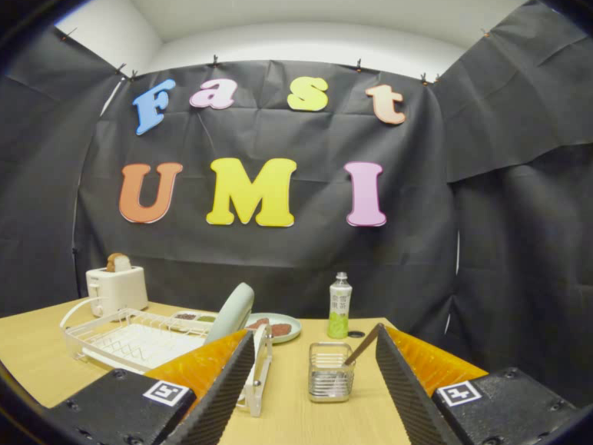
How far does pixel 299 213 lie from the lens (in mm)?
989

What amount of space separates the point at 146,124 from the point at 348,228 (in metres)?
1.140

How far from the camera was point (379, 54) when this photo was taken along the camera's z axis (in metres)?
1.101

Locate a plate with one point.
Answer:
(231, 311)

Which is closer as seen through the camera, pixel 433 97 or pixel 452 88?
pixel 452 88

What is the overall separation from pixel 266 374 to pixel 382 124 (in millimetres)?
1189

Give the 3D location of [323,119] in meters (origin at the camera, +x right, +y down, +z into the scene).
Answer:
(0.116, -0.552, 1.057)

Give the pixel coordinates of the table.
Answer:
(296, 443)

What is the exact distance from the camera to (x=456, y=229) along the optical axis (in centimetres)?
93.1

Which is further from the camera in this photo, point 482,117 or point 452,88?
point 452,88

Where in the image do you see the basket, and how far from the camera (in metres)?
[330, 373], 0.314 metres

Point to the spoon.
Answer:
(364, 345)

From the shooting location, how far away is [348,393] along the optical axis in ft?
0.985

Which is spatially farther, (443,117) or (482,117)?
(443,117)

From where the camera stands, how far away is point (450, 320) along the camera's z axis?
33.84 inches

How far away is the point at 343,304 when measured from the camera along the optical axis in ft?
2.051

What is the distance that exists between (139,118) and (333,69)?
3.503 ft

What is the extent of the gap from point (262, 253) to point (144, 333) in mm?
572

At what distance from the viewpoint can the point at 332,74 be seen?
1.085m

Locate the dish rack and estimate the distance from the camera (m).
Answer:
[127,340], 0.430 m

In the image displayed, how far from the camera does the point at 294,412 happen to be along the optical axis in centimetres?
26.6

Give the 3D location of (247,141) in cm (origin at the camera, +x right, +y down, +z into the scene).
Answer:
(-21.7, -40.2, 101.3)
